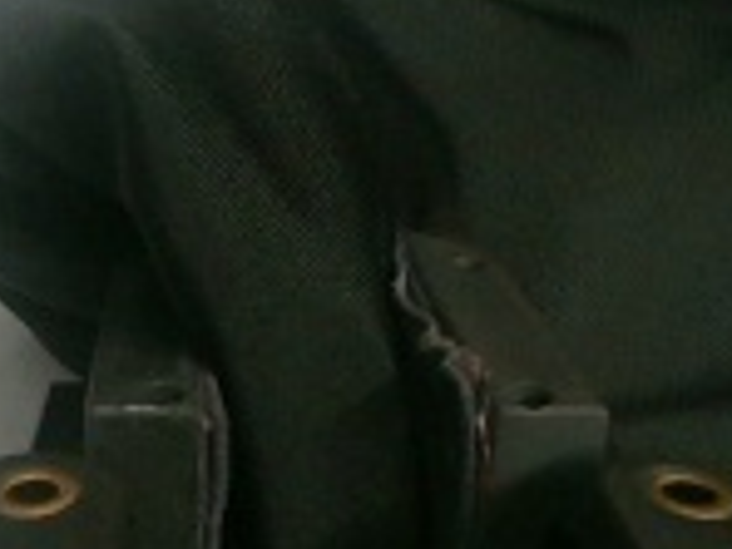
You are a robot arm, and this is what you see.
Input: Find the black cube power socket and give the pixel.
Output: Not visible.
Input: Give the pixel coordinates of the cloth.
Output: column 635, row 145
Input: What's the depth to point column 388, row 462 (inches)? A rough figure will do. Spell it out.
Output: Three inches.
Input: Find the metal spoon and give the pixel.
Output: No metal spoon in view.
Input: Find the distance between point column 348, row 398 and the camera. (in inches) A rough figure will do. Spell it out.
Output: Four inches.
